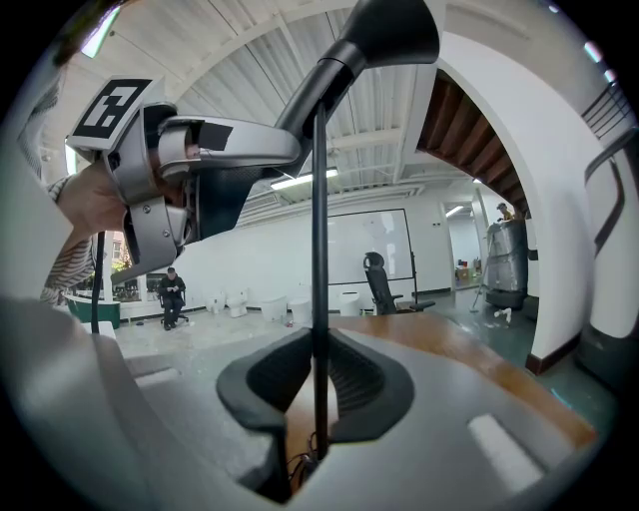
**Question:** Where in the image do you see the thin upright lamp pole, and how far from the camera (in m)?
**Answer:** <318, 251>, 0.1 metres

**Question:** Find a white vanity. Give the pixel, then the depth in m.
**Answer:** not in this picture

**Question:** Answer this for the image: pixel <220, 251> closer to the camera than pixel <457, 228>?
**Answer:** no

